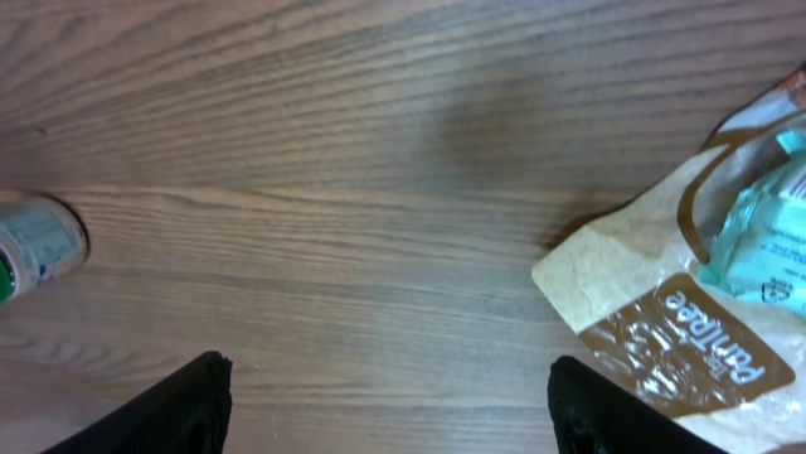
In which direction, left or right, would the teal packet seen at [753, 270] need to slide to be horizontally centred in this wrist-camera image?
left
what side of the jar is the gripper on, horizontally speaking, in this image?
right
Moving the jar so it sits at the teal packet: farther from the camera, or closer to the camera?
closer
